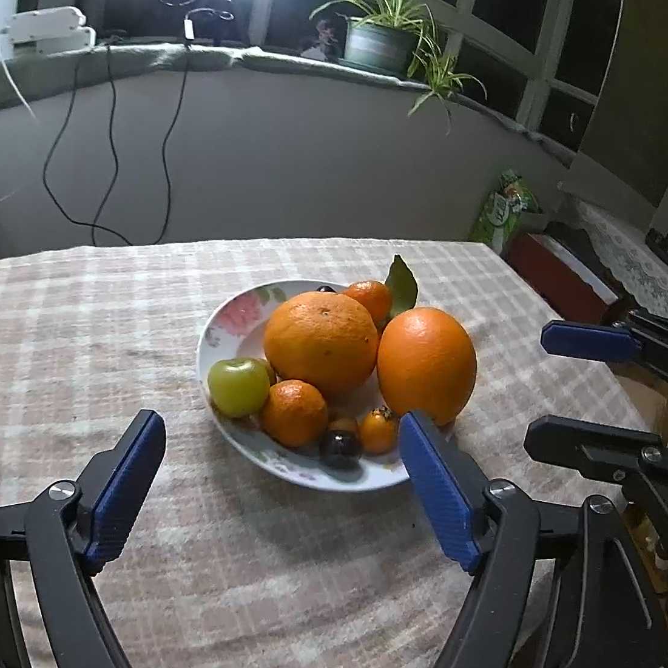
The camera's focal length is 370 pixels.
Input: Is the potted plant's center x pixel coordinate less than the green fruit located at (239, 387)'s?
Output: no
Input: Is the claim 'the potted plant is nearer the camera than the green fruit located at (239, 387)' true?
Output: no
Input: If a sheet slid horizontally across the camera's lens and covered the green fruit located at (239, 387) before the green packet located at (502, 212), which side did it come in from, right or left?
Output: left
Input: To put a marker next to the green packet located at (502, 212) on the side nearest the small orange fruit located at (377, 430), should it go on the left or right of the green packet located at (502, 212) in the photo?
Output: left
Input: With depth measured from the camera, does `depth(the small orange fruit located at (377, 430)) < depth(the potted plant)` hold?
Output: yes
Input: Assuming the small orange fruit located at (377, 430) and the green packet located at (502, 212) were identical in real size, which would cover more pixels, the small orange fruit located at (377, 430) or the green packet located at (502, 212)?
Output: the small orange fruit
